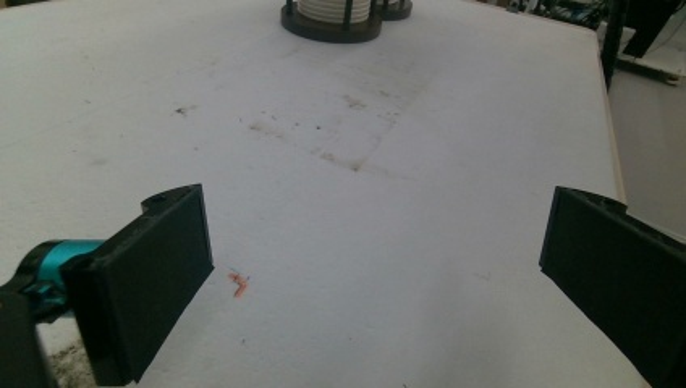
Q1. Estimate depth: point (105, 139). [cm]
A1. 19.4

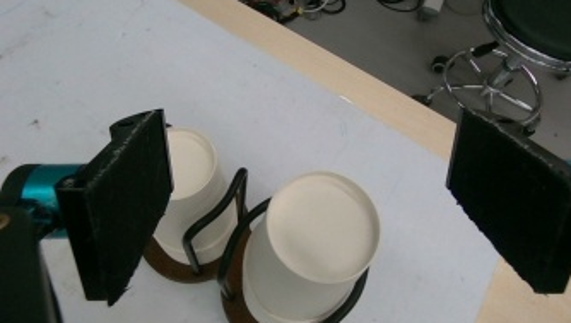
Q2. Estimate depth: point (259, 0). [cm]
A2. 147.8

